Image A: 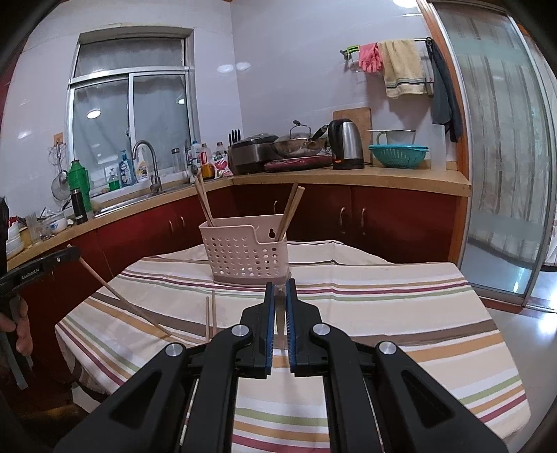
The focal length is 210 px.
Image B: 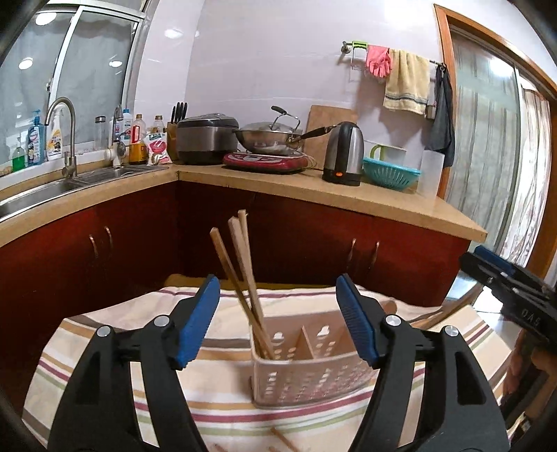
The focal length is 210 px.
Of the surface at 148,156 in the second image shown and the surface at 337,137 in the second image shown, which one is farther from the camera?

The surface at 148,156 in the second image shown

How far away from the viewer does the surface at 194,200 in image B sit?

78.8cm

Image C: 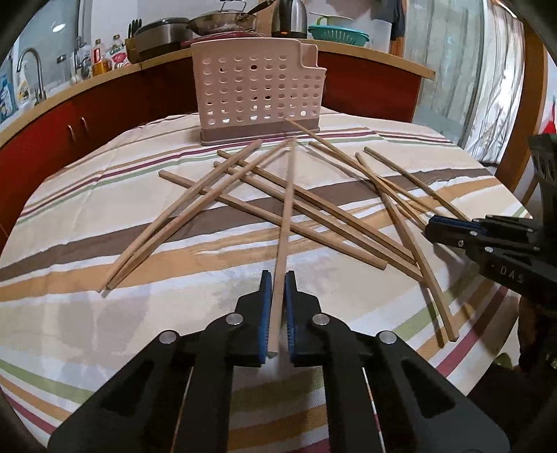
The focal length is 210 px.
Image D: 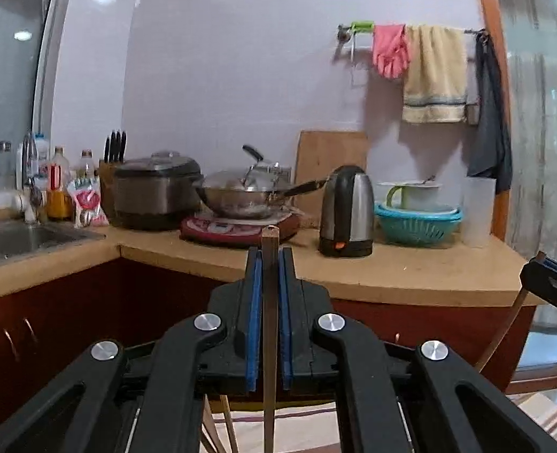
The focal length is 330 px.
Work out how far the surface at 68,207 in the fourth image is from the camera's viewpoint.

104.2cm

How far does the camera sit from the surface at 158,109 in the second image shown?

110.6cm

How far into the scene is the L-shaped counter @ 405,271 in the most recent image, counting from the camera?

73.7cm

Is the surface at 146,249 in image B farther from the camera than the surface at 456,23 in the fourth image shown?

No

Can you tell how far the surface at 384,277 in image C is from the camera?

13.5cm

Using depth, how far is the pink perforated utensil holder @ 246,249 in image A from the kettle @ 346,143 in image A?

67.1cm

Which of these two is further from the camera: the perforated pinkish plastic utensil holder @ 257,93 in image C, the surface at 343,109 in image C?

The surface at 343,109 in image C

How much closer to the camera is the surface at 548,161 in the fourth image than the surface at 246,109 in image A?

56.6cm

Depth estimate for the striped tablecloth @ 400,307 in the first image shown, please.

33.2cm

